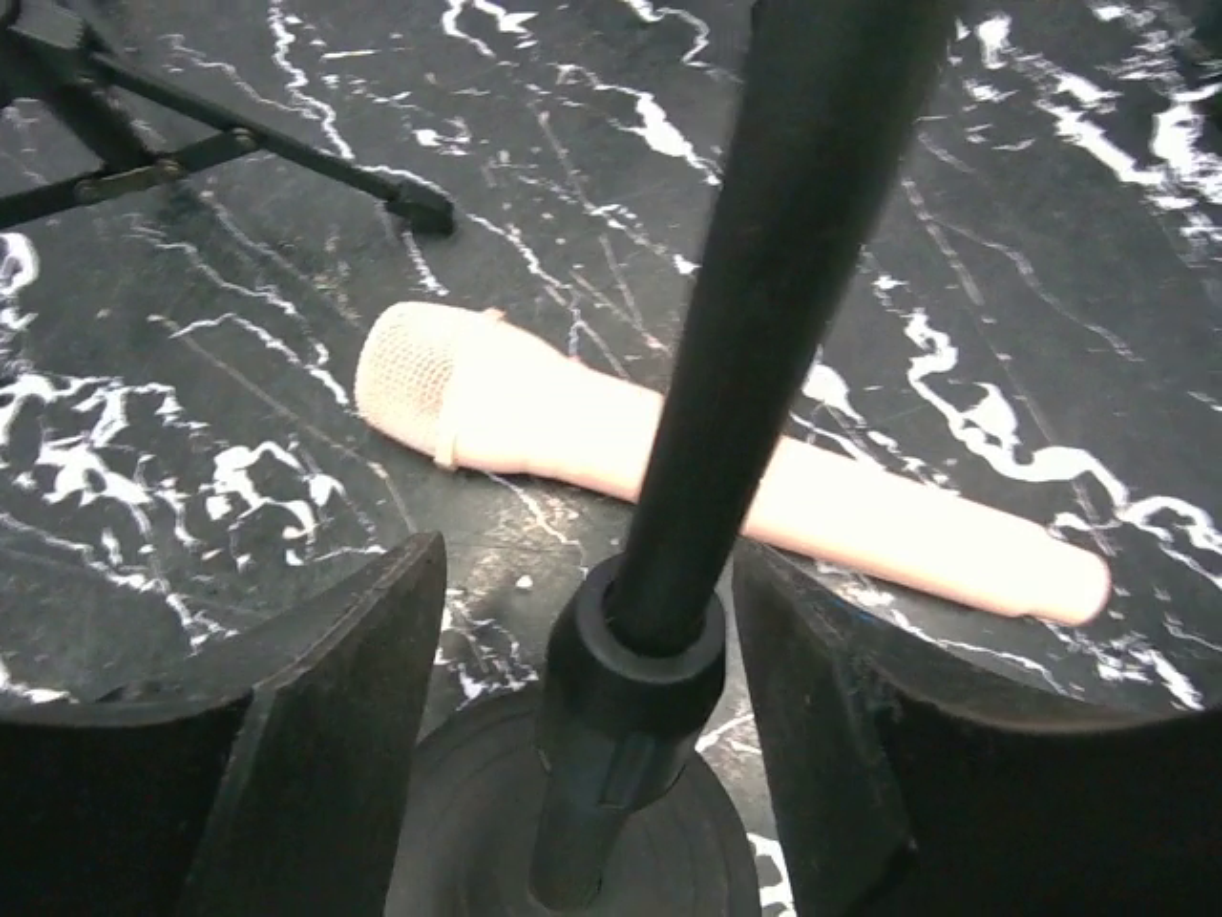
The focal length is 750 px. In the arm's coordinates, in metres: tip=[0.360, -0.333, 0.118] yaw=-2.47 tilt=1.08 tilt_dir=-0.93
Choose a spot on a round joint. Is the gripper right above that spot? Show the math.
Round joint: at (625, 715)
Where the gripper would land: (587, 556)
Offset right in the image ≈ 0.004 m
Offset up in the image ≈ -0.025 m
Image right, in the arm's axes = (cos(yaw), sin(yaw)) = (cos(-2.47), sin(-2.47)) = (-0.783, -0.622)
Image up, in the arm's axes = (-sin(yaw), cos(yaw)) = (0.622, -0.783)
Move = offset right × image right + offset up × image up = 0.004 × (-0.783, -0.622) + (-0.025) × (0.622, -0.783) = (-0.019, 0.017) m
Goal = tip + move = (0.360, -0.333) + (-0.019, 0.017) = (0.341, -0.316) m
Length of the move = √((-0.019)² + 0.017²) = 0.025 m
Lined up (within 0.02 m)? 0.025 ≥ 0.02, so no
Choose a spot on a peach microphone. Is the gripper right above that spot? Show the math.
Peach microphone: at (455, 383)
Where the gripper would land: (587, 556)
Offset right in the image ≈ -0.035 m
Offset up in the image ≈ 0.054 m
Image right, in the arm's axes = (cos(yaw), sin(yaw)) = (cos(-2.47), sin(-2.47)) = (-0.783, -0.622)
Image up, in the arm's axes = (-sin(yaw), cos(yaw)) = (0.622, -0.783)
Move = offset right × image right + offset up × image up = -0.035 × (-0.783, -0.622) + 0.054 × (0.622, -0.783) = (0.061, -0.021) m
Goal = tip + move = (0.360, -0.333) + (0.061, -0.021) = (0.421, -0.354) m
Length of the move = √(0.061² + (-0.021)²) = 0.065 m
Lined up (within 0.02 m)? 0.065 ≥ 0.02, so no
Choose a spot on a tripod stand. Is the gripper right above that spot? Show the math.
Tripod stand: at (58, 62)
Where the gripper would land: (587, 556)
Offset right in the image ≈ -0.134 m
Offset up in the image ≈ 0.124 m
Image right, in the arm's axes = (cos(yaw), sin(yaw)) = (cos(-2.47), sin(-2.47)) = (-0.783, -0.622)
Image up, in the arm's axes = (-sin(yaw), cos(yaw)) = (0.622, -0.783)
Move = offset right × image right + offset up × image up = -0.134 × (-0.783, -0.622) + 0.124 × (0.622, -0.783) = (0.182, -0.014) m
Goal = tip + move = (0.360, -0.333) + (0.182, -0.014) = (0.542, -0.347) m
Length of the move = √(0.182² + (-0.014)²) = 0.183 m
Lined up (within 0.02 m)? 0.183 ≥ 0.02, so no
